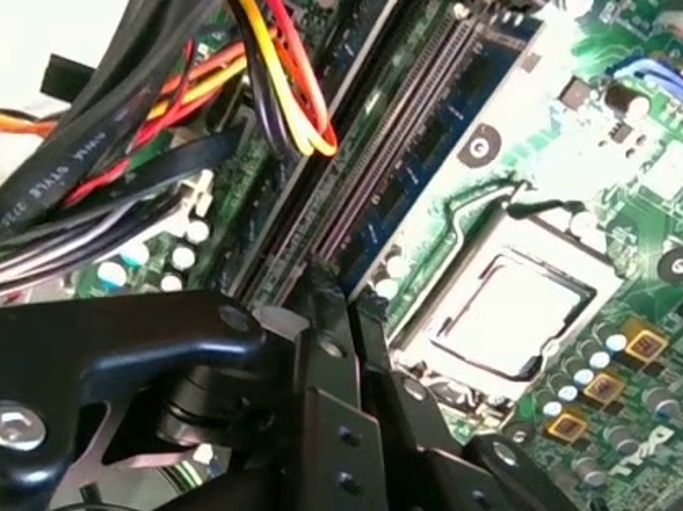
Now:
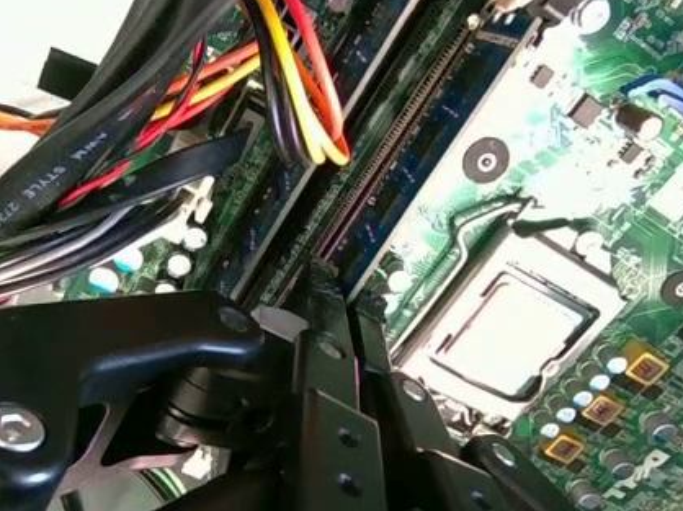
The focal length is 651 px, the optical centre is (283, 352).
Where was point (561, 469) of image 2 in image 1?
[565, 447]
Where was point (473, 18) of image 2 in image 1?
[458, 8]
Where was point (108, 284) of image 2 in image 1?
[116, 279]
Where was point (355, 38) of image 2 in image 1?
[344, 32]
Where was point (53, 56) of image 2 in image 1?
[53, 62]
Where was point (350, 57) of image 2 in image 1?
[339, 51]
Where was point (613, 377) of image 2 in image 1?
[613, 355]
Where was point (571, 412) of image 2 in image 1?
[572, 390]
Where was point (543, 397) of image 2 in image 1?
[544, 376]
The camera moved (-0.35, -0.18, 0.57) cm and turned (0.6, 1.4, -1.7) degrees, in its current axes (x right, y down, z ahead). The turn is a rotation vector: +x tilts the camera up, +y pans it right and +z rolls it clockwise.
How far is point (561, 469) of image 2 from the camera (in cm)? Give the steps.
Match in image 1: (565, 447)
Lens distortion: small
Corrected for the turn = (565, 447) rotated by (-0.6, -1.4, 1.7) degrees = (544, 461)
Disparity in x = 544 - 561 = -17 px
Pixels from centre = 544 - 283 = 261 px
Depth = (focal length * move right - pixels from centre * move ahead) / disparity = (651 * (-0.35) - 261 * 0.57) / (-17) = (-227.85 - 148.77) / (-17) = -376.62 / (-17) = 22.2 cm
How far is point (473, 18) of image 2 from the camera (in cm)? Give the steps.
Match in image 1: (458, 8)
Lens distortion: small
Corrected for the turn = (458, 8) rotated by (-0.6, -1.4, 1.7) degrees = (450, 24)
Disparity in x = 450 - 473 = -23 px
Pixels from centre = 450 - 283 = 167 px
Depth = (focal length * move right - pixels from centre * move ahead) / disparity = (651 * (-0.35) - 167 * 0.57) / (-23) = (-227.85 - 95.19) / (-23) = -323.04 / (-23) = 14.0 cm
